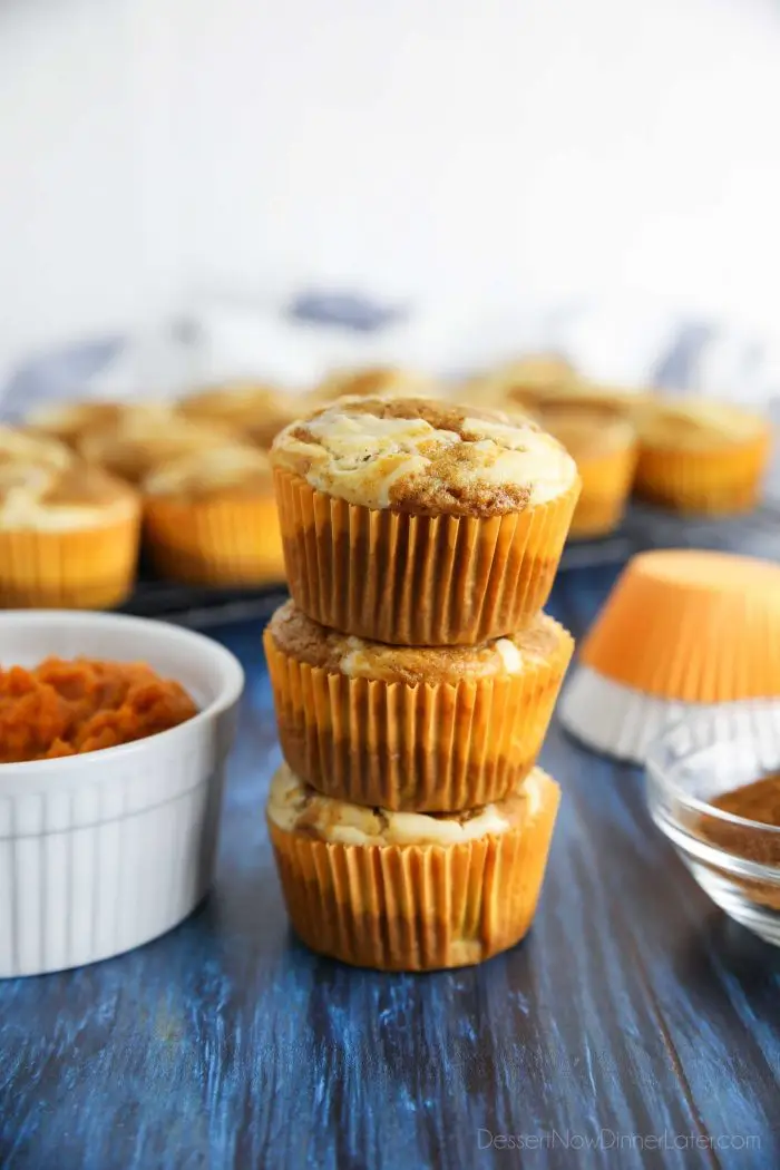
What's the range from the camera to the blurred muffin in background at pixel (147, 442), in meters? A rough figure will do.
It's roughly 0.72 meters from the lens.
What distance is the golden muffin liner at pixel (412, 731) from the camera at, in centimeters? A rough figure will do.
About 44 centimeters.
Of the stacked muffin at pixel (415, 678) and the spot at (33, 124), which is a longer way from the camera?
My answer is the spot at (33, 124).
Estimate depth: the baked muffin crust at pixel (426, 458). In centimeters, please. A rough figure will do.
42 centimeters.
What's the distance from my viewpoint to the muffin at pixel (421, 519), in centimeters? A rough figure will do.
It's 42 centimeters away.
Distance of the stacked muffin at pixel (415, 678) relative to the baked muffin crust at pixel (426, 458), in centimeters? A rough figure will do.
About 5 centimeters apart.
